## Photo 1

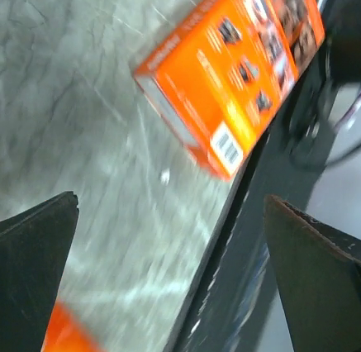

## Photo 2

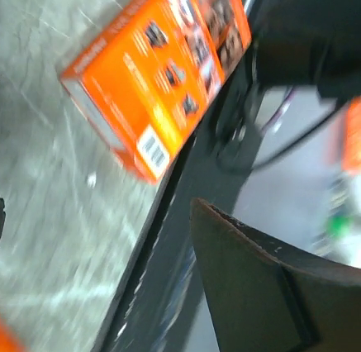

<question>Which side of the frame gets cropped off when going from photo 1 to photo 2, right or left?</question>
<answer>left</answer>
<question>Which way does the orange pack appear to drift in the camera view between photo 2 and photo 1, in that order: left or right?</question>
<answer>right</answer>
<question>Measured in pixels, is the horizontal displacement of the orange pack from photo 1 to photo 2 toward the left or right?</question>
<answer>left</answer>
